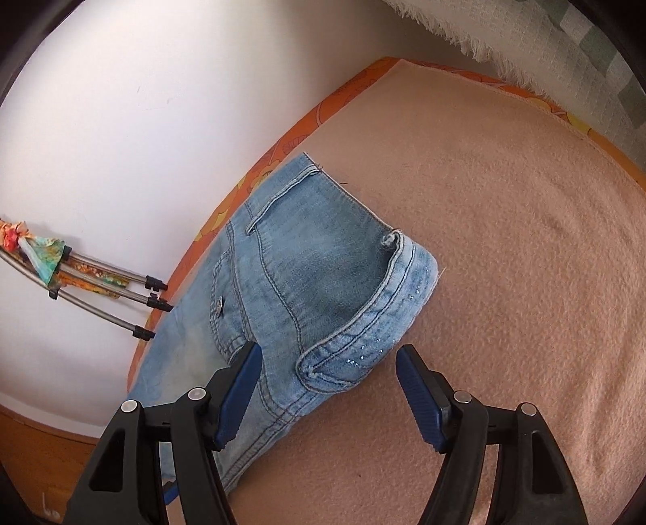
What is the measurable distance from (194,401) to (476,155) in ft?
0.743

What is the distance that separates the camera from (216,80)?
0.235 metres

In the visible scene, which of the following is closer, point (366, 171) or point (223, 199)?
point (366, 171)

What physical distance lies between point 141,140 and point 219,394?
373mm

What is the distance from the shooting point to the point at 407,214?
17.4 centimetres

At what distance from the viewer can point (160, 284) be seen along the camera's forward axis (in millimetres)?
435

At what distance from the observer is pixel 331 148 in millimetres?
248

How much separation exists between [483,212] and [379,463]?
0.181 metres

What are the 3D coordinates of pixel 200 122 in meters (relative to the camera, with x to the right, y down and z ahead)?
(-0.176, -0.224, 0.274)

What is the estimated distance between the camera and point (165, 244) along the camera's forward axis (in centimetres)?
39.9

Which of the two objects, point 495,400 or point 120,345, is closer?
point 495,400

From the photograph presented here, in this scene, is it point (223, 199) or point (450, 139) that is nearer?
point (450, 139)

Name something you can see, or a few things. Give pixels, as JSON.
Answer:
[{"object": "fringed cloth", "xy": [504, 45]}, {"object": "waistband", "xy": [380, 335]}]

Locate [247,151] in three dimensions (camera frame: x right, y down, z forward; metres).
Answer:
(-0.119, -0.201, 0.341)

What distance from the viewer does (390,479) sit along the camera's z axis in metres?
0.119

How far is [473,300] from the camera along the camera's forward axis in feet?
0.425

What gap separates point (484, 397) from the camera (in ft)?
0.350

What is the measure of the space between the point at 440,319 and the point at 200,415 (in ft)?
0.444
